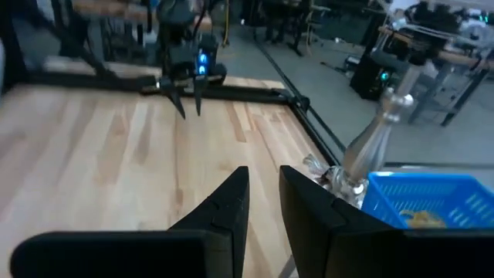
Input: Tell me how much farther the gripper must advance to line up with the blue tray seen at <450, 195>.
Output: about 16.9 cm
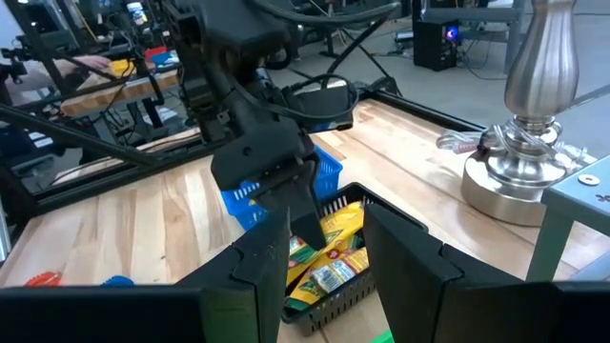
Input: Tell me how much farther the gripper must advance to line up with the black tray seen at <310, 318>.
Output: about 10.3 cm
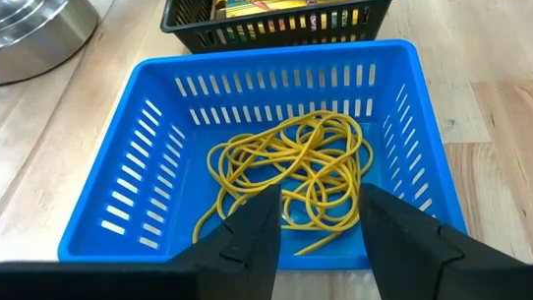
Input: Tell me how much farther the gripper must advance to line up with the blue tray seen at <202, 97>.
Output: about 9.5 cm
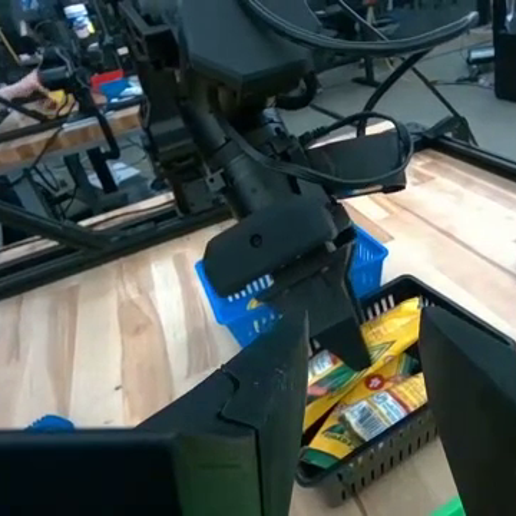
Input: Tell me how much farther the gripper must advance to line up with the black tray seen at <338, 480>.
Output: about 10.2 cm
